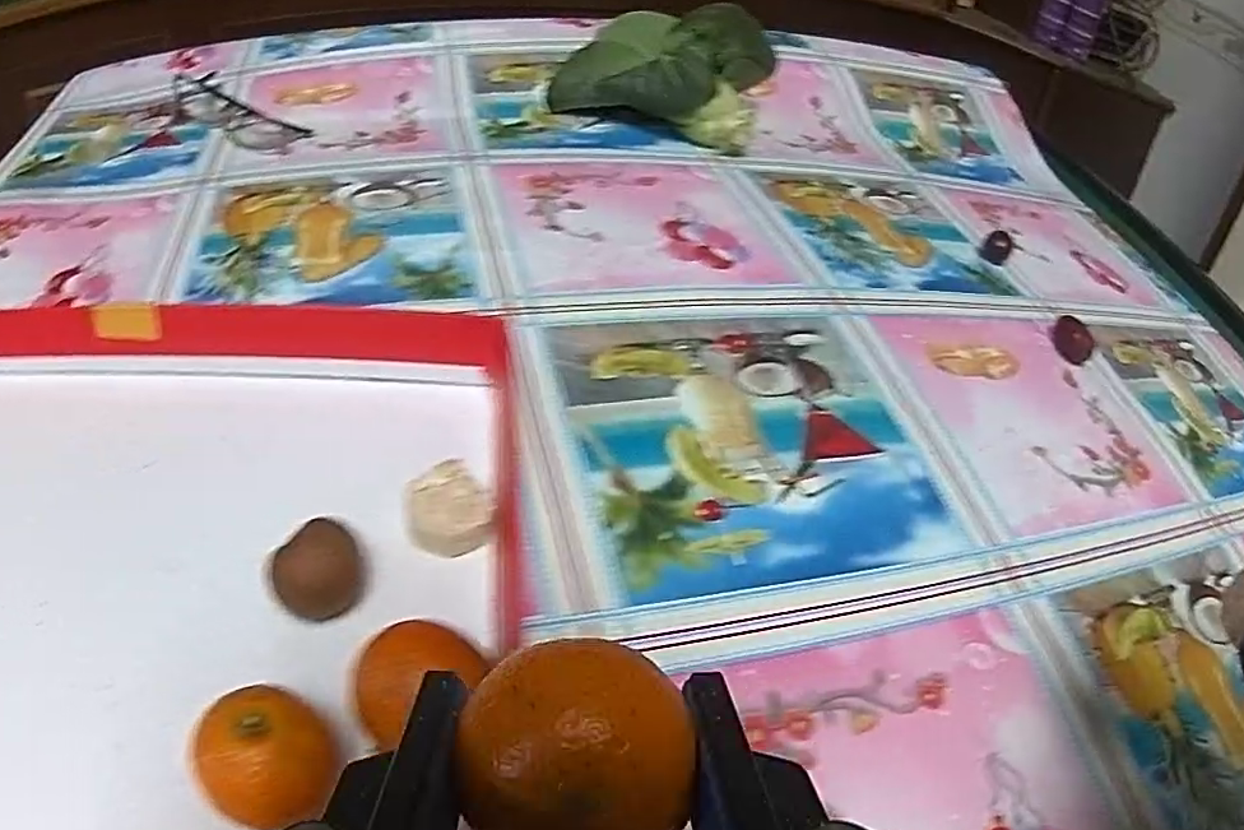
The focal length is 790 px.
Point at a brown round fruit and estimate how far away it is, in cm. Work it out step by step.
Pixel: (319, 570)
Edge pixels: (287, 538), (353, 609)
Size in pixels = √((353 - 287)² + (609 - 538)²) = 97 px
Physical size ≈ 2.3 cm
Distance from the camera = focal length · physical size / size in pixels = 790 · 2.3 / 97 = 18.7 cm
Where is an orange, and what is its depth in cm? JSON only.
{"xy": [578, 760], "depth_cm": 9.4}
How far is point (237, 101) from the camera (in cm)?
41.0
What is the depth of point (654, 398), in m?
0.263
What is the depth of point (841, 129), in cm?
47.6
